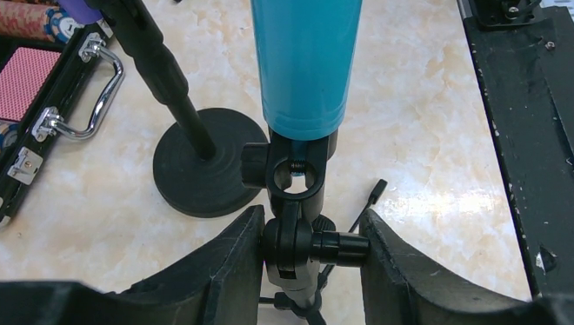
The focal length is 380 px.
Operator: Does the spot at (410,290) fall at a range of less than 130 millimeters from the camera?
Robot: yep
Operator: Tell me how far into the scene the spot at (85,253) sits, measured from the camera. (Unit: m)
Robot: 0.337
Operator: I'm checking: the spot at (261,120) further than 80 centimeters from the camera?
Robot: nope
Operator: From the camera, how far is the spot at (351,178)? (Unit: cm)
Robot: 34.2
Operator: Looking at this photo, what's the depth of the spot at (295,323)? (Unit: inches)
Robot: 11.5
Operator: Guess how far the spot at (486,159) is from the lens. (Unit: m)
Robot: 0.336
